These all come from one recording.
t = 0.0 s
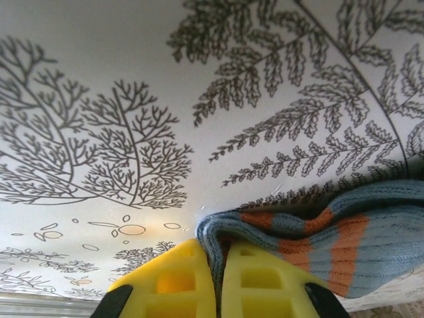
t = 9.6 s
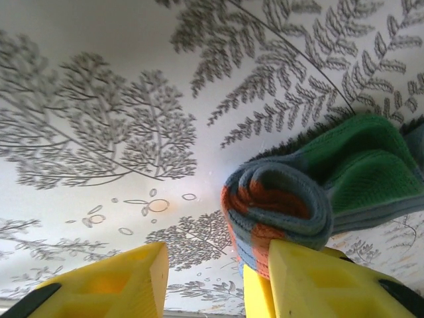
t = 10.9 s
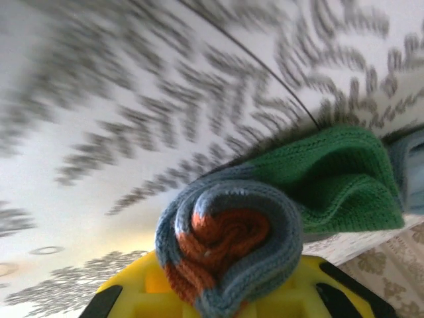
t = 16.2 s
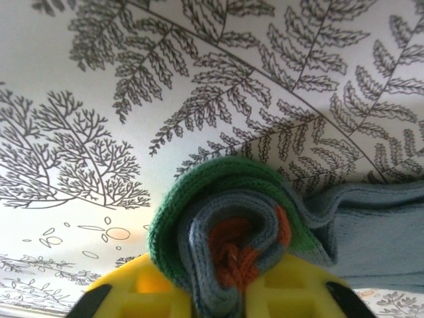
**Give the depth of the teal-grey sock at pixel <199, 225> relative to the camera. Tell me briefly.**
The camera is 6.6 centimetres from the teal-grey sock at pixel <199, 225>.

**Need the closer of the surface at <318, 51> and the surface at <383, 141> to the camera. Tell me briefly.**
Should be the surface at <318, 51>.

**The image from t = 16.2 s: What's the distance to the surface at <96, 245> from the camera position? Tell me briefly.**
Somewhere near 10.6 centimetres.

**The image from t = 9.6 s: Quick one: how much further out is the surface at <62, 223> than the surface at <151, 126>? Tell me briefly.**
My estimate is 2.1 centimetres.

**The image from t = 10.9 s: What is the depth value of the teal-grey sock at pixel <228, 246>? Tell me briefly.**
The teal-grey sock at pixel <228, 246> sits about 6.2 centimetres away.

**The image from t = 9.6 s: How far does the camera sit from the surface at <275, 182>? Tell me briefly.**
I'd say 10.2 centimetres.

